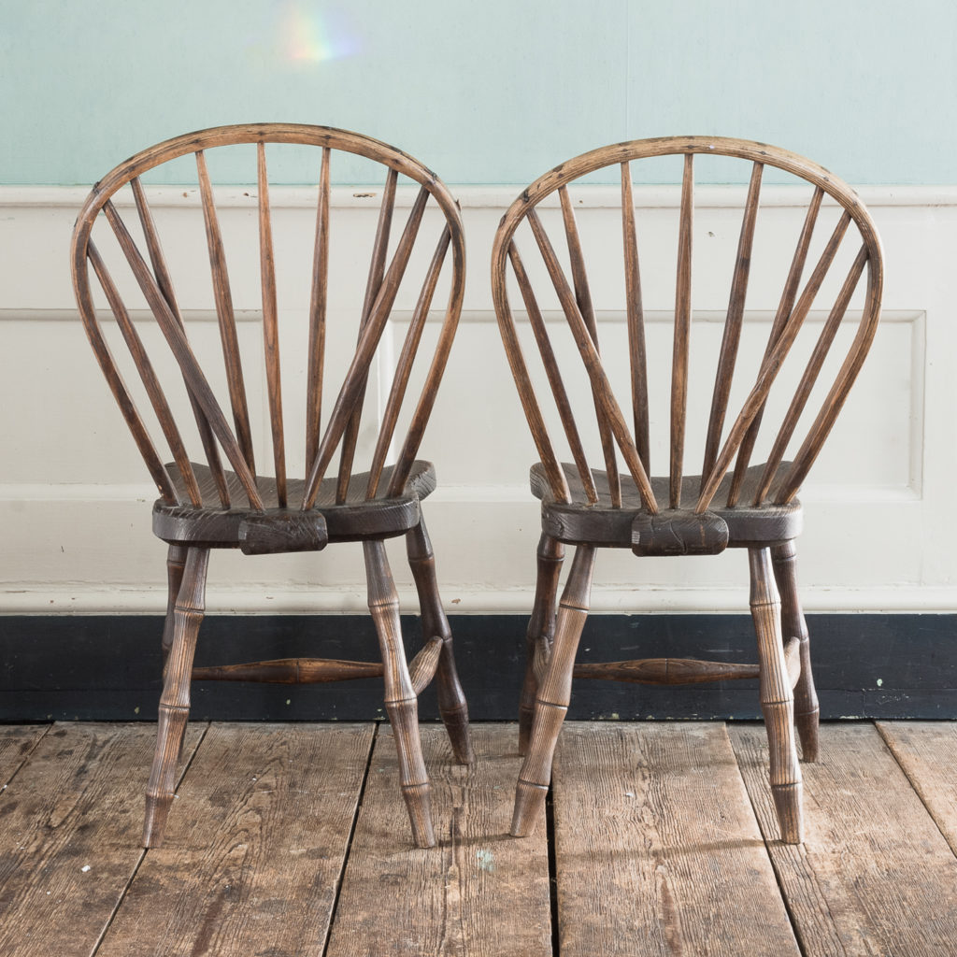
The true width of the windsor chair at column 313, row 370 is 40 cm.
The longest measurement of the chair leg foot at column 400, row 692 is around 39 cm.
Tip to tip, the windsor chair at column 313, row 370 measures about 93 cm.
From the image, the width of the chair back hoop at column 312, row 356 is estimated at 48 cm.
